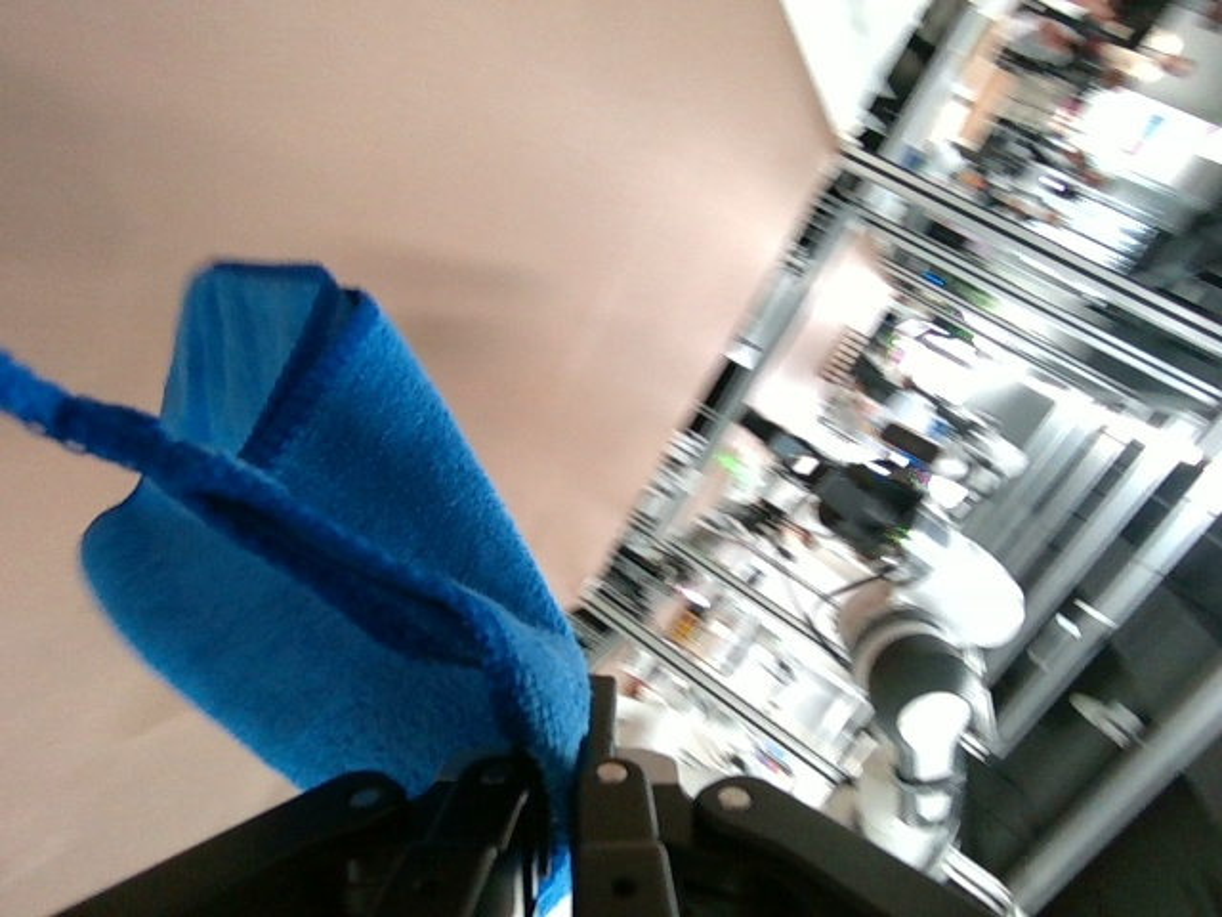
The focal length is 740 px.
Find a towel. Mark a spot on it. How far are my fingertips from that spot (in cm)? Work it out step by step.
Where the fingertips would meet: at (570, 746), depth ≈ 16.4 cm
Towel: at (316, 562), depth ≈ 18.9 cm
Forward = object depth - fingertip depth = 18.9 - 16.4 = 2.5 cm
Right of the fingertips ≈ -6.7 cm
Down from the fingertips ≈ -3.8 cm
Total distance = sqrt(forward^2 + right^2 + down^2) = sqrt(2.5^2 + (-6.7)^2 + (-3.8)^2) = 8.1 cm
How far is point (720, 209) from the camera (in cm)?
113.8
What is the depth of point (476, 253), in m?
0.657
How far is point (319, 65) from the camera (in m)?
0.422
